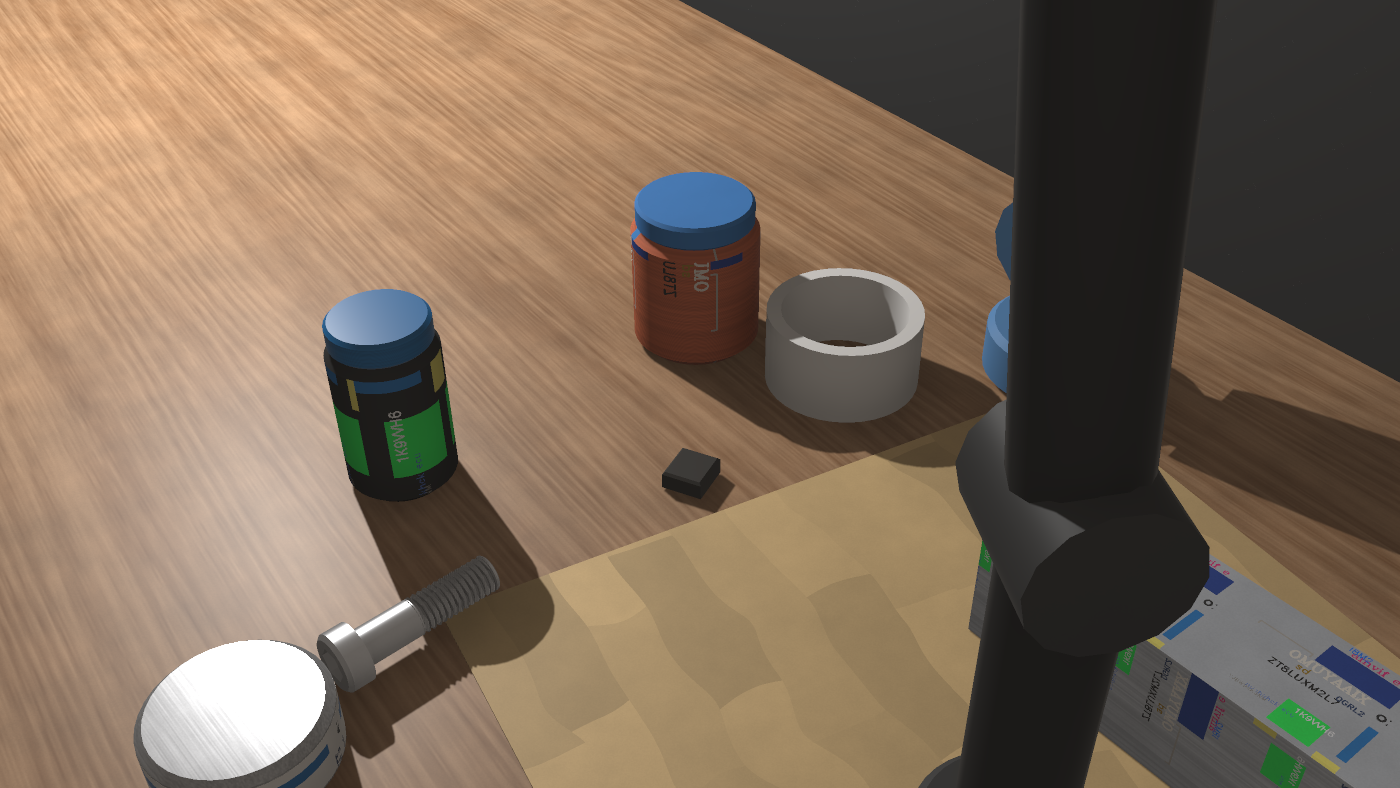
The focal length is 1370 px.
the block at (691, 473) depth value (mm) = 749
distance camera to the jar at (695, 267) (mm) = 800
sensor-to-spot at pixel (1160, 123) distance (mm) = 332
depth of the can at (243, 721) (mm) = 586
the spot at pixel (414, 563) distance from lens (mm) = 712
